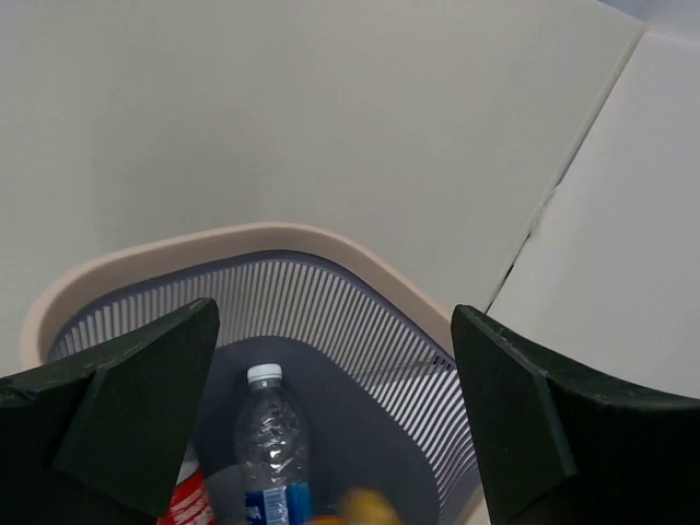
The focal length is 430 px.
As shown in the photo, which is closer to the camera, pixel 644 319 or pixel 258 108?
pixel 258 108

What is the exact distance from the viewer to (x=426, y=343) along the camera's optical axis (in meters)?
0.328

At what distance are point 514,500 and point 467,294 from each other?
0.633 m

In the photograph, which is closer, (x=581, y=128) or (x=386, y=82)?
(x=386, y=82)

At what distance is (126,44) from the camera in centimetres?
32.1

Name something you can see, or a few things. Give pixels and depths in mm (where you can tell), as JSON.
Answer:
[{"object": "blurred orange-drink bottle", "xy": [366, 509]}, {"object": "red-labelled bottle", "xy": [191, 503], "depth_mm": 307}, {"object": "clear blue-labelled water bottle", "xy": [268, 443]}]

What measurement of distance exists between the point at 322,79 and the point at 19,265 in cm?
32.3

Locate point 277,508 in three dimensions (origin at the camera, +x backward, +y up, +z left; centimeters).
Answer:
(-34.5, -19.5, 5.9)

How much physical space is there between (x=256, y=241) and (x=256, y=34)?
173mm

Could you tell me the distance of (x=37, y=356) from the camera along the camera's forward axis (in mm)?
199

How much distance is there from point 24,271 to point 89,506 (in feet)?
1.305

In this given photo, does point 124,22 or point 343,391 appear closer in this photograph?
point 124,22

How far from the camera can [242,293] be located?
0.359 m

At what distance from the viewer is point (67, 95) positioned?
1.066 feet

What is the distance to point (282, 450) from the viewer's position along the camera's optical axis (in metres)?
0.377

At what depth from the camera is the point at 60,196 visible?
36.3cm

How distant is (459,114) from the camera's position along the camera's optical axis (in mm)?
485

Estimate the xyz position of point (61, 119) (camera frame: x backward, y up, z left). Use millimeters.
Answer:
(-332, 115, 225)
